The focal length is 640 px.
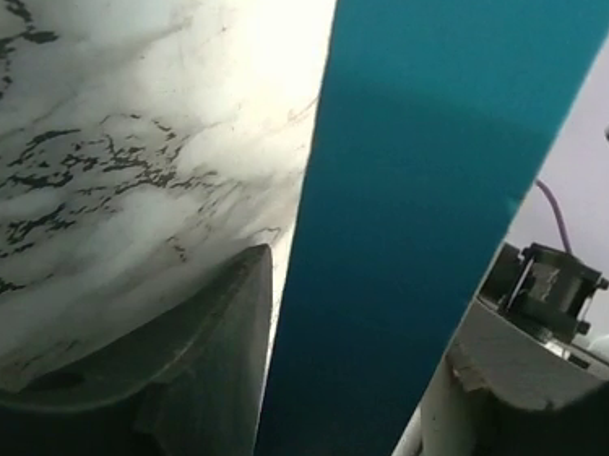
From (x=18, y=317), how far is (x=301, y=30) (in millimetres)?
66

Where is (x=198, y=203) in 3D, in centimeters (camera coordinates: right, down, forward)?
(-1.8, -0.4, 11.5)

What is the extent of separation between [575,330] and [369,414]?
53.9 cm

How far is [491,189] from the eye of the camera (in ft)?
0.212

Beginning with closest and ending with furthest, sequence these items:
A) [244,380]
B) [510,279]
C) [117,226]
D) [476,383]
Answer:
[476,383]
[117,226]
[244,380]
[510,279]

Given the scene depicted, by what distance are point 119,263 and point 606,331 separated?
566 millimetres

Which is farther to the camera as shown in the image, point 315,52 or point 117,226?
point 315,52

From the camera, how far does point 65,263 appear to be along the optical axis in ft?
0.294

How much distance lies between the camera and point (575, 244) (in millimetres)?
917

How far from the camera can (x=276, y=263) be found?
0.171 m

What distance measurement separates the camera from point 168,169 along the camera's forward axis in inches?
3.92

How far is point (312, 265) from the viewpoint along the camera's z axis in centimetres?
8.0

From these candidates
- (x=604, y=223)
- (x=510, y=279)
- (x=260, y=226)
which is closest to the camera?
(x=260, y=226)

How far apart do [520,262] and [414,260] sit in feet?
1.950

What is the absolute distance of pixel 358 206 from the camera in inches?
2.81

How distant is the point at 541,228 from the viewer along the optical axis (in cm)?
93.1

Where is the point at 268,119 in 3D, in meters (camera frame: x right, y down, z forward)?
(-0.007, -0.021, 0.122)

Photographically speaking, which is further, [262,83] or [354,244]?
[262,83]

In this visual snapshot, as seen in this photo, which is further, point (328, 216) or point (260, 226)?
point (260, 226)

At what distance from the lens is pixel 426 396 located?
0.105 m

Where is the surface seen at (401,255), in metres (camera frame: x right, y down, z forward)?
(0.011, 0.003, 0.074)

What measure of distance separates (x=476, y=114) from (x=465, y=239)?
16 millimetres

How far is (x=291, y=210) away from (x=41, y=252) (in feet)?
0.271
